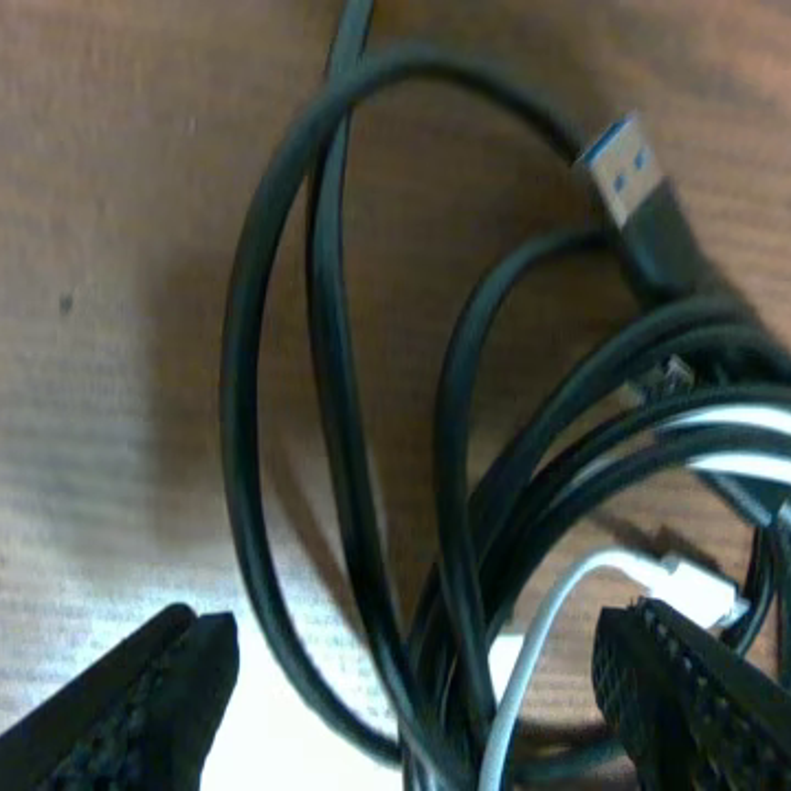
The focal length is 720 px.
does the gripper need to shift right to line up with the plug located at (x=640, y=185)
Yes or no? yes
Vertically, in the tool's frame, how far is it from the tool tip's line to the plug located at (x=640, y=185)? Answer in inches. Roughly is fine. up by 2 inches
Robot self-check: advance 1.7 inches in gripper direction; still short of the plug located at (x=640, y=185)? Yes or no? yes
